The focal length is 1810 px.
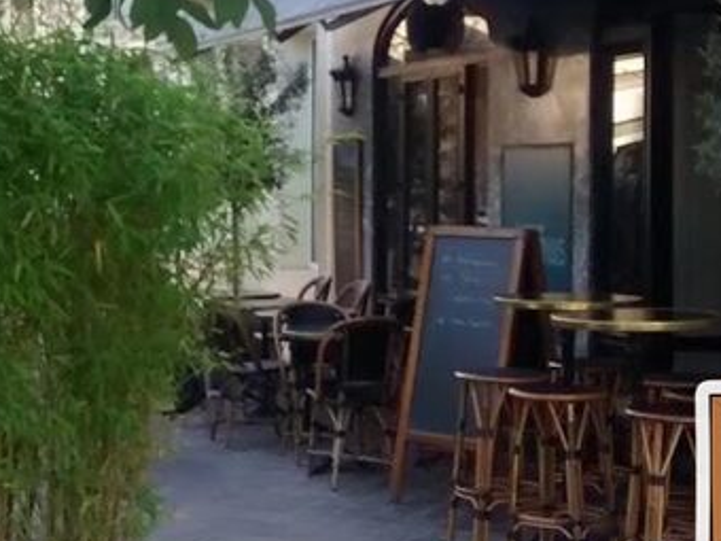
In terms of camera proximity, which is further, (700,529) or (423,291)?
(423,291)

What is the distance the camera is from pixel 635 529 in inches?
272

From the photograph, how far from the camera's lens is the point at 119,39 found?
505 centimetres

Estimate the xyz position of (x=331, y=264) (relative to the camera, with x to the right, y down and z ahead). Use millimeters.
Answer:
(-226, -49, 14084)

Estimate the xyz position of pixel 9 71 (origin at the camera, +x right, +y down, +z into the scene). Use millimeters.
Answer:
(-932, -533, 4743)

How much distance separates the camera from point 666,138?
393 inches

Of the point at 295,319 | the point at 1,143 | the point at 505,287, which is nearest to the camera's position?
the point at 1,143

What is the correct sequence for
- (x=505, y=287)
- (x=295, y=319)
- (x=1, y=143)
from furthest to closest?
(x=295, y=319) → (x=505, y=287) → (x=1, y=143)

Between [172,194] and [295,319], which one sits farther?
[295,319]

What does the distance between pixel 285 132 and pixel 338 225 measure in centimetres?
84

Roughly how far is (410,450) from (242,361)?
206cm

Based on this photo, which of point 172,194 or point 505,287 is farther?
point 505,287

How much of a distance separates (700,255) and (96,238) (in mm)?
5831

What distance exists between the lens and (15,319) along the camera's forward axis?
476cm

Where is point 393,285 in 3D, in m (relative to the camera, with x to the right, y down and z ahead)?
(0.23, 0.11, 13.20)

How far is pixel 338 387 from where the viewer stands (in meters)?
9.86

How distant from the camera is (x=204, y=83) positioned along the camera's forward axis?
5085 mm

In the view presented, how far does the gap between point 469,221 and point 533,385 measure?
14.4 ft

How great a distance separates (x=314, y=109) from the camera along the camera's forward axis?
1432cm

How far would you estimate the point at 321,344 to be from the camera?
9959mm

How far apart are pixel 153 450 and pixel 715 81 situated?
292 cm

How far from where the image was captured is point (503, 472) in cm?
866

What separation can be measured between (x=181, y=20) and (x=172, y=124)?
1.90 feet
